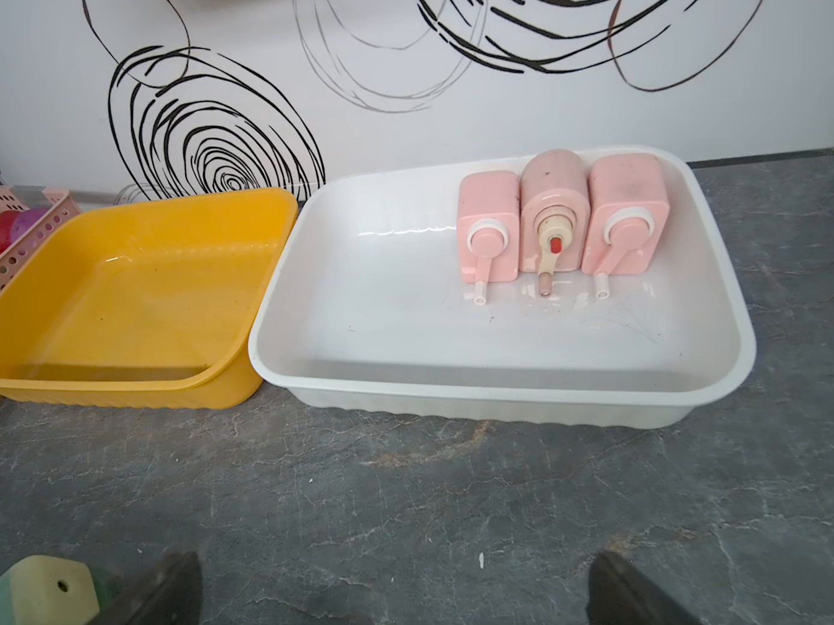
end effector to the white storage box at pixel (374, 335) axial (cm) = 29
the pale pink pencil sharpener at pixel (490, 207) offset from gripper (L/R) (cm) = 8 to the right
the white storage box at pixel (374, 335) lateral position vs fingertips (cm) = 2 to the left
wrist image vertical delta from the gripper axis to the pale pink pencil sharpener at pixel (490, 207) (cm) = 3 up
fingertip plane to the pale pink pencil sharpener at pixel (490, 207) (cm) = 29
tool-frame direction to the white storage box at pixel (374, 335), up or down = down
